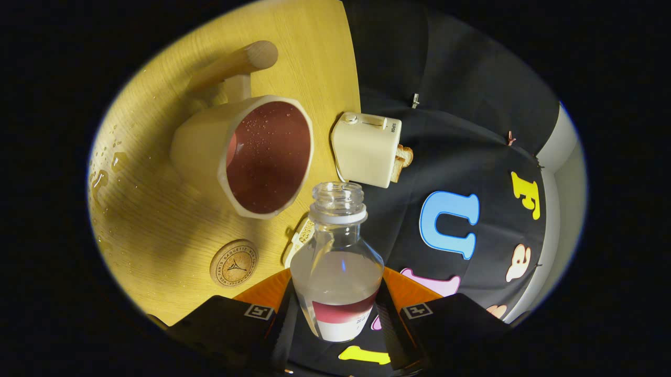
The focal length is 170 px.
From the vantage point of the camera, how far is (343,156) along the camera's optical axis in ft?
1.38

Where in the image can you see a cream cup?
[246,157]

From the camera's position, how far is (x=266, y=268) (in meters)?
0.26

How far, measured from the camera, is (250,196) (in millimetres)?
105

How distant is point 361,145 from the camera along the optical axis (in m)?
0.36

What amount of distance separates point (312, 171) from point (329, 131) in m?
0.13

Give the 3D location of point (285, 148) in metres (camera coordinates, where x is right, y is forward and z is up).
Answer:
(-0.043, 0.126, 0.042)

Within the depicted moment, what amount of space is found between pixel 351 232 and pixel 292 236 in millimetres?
278

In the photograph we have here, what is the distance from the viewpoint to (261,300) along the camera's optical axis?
79mm

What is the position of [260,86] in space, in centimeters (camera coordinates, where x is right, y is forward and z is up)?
(-10.6, 16.7, 16.9)

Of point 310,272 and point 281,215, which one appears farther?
point 281,215

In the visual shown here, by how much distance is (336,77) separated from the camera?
35.4 centimetres

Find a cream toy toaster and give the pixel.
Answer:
(367, 149)

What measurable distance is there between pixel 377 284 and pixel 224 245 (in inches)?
7.29

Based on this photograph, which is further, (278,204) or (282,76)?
(282,76)

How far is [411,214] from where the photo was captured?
62.8cm

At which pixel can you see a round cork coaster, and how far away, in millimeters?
(234,263), 187 millimeters

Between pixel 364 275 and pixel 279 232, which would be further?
pixel 279 232

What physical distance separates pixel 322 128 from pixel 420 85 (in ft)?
2.69

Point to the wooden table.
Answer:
(157, 220)

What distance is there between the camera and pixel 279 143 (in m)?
0.13
